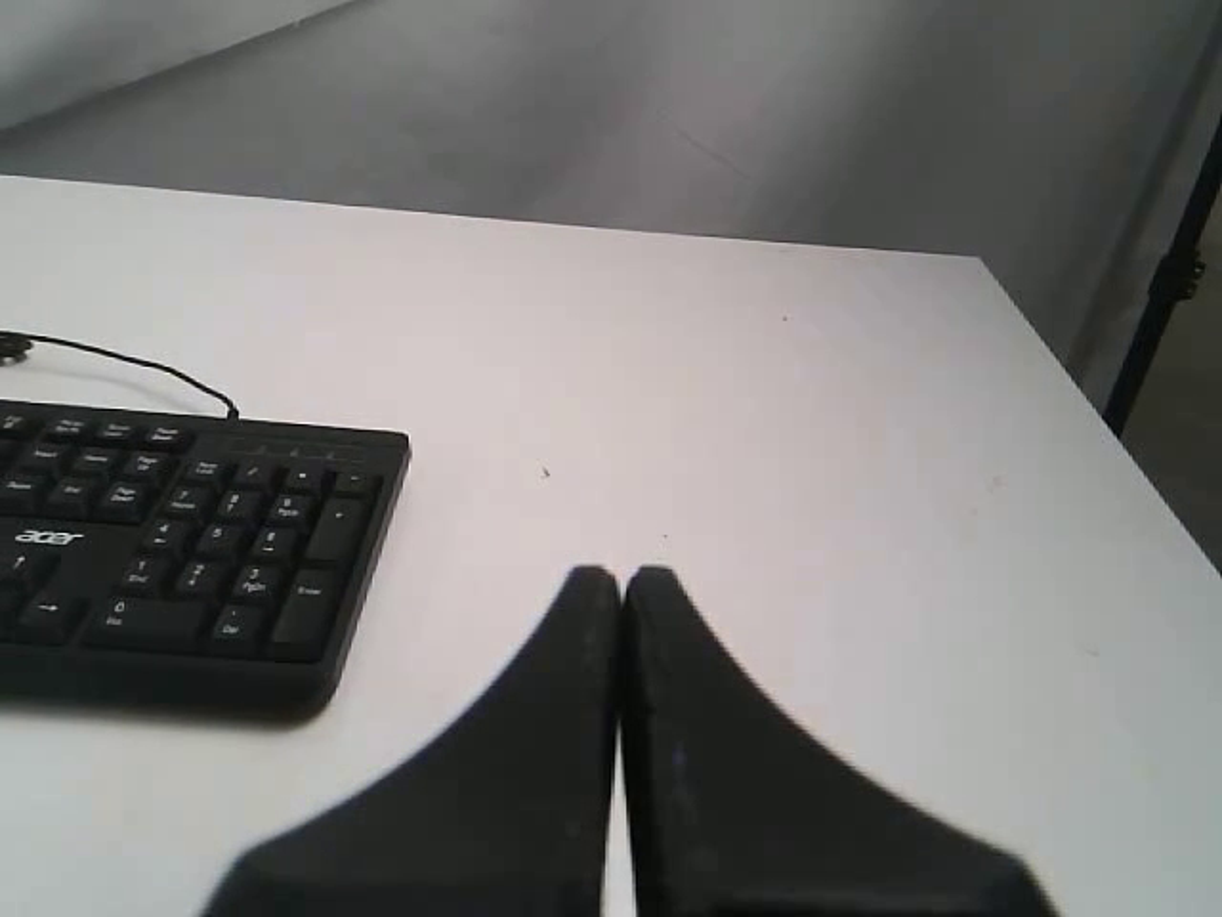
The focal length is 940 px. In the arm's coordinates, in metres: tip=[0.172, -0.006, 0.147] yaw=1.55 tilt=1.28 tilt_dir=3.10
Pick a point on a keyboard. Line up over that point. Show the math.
Keyboard: at (188, 558)
Where the gripper would land: below the image
Offset right in the image ≈ -0.139 m
Offset up in the image ≈ 0.165 m
Image right, in the arm's axes = (cos(yaw), sin(yaw)) = (cos(1.55), sin(1.55)) = (0.021, 1.000)
Image up, in the arm's axes = (-sin(yaw), cos(yaw)) = (-1.000, 0.021)
Move = offset right * image right + offset up * image up = -0.139 * (0.021, 1.000) + 0.165 * (-1.000, 0.021) = (-0.168, -0.136) m
New position = tip + move = (0.172, -0.006) + (-0.168, -0.136) = (0.004, -0.142) m
Distance to move = sqrt((-0.168)^2 + (-0.136)^2) = 0.216 m
Lined up before the move (within 0.02 m)? 0.216 >= 0.02, so no
